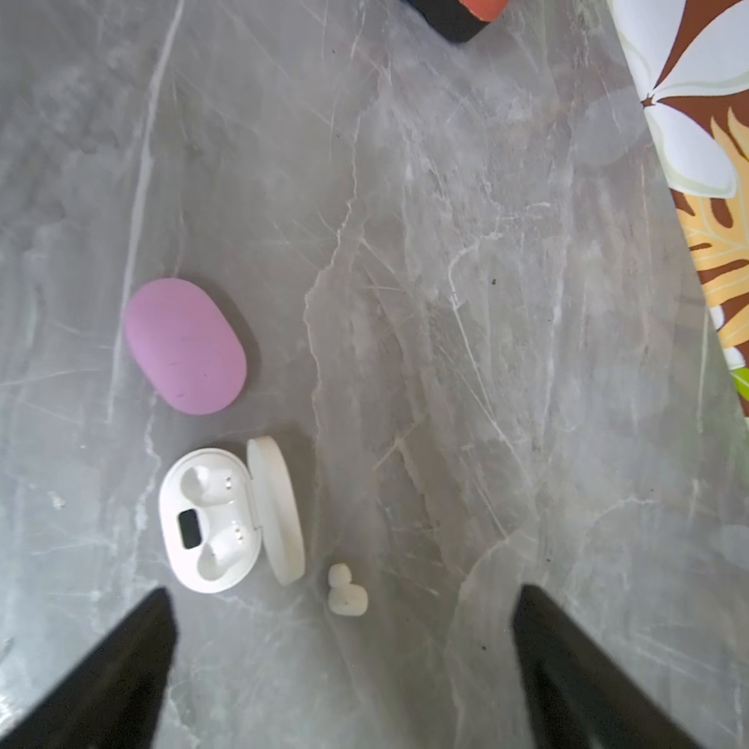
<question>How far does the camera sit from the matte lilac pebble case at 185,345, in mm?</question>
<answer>181 mm, roughly.</answer>
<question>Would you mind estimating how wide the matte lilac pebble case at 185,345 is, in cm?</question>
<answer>Looks like 4.1 cm.</answer>
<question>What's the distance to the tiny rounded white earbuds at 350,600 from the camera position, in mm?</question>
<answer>Estimated at 218 mm.</answer>
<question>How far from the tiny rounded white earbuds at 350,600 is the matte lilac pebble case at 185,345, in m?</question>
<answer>Around 0.145 m.</answer>
